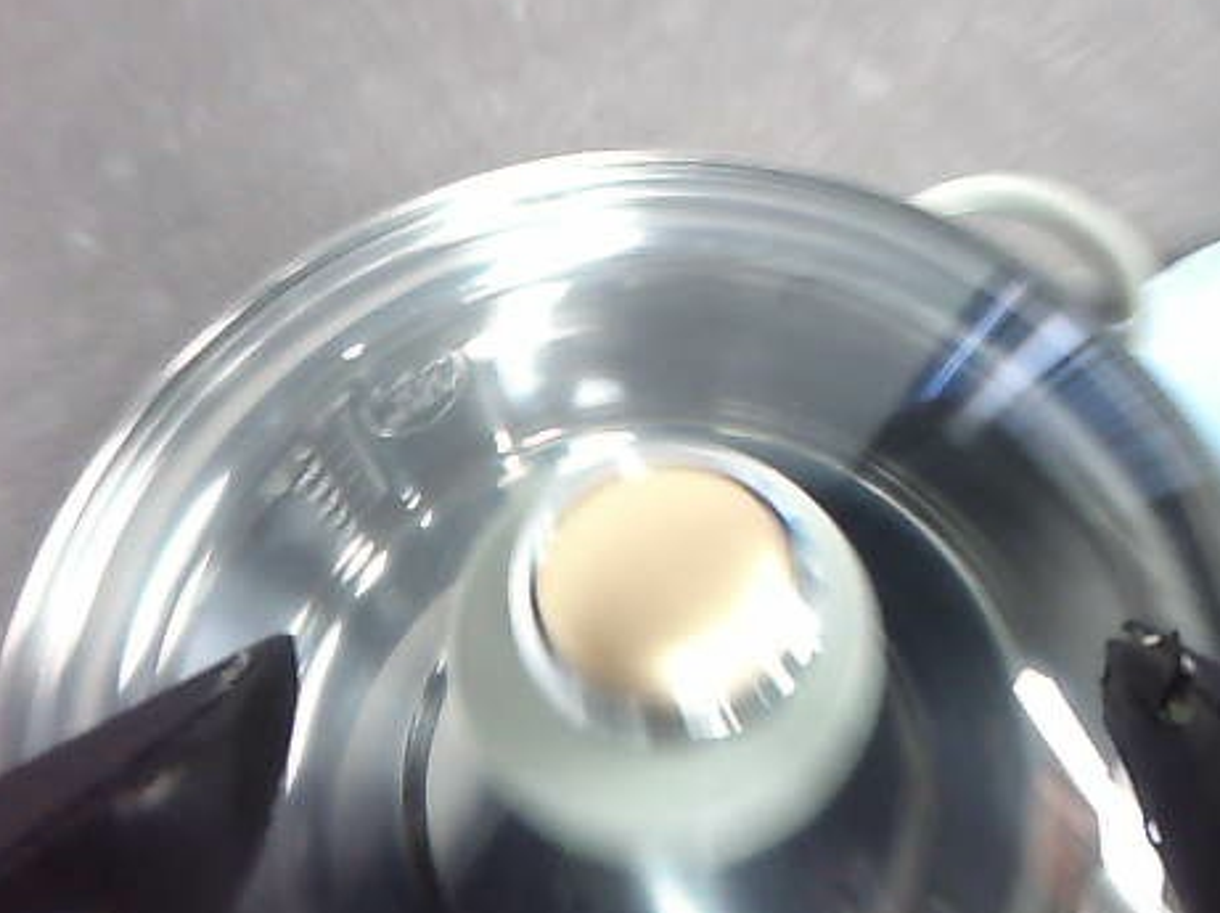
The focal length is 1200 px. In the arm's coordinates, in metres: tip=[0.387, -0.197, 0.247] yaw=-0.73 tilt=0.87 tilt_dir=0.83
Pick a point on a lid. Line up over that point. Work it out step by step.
Lid: pixel (371, 453)
Where the gripper would land: (707, 800)
Error right in the image ~ -0.077 m
Error up in the image ~ 0.091 m
Image right, in the arm's axes = (cos(yaw), sin(yaw)) = (cos(-0.73), sin(-0.73)) = (0.745, -0.667)
Image up, in the arm's axes = (-sin(yaw), cos(yaw)) = (0.667, 0.745)
Move = error right * image right + error up * image up = -0.077 * (0.745, -0.667) + 0.091 * (0.667, 0.745) = (0.003, 0.119) m
Target = tip + move = (0.387, -0.197) + (0.003, 0.119) = (0.390, -0.078) m
Length of the move = sqrt(0.003**2 + 0.119**2) = 0.119 m
Lined up before the move (within 0.02 m)? 0.119 >= 0.02, so no
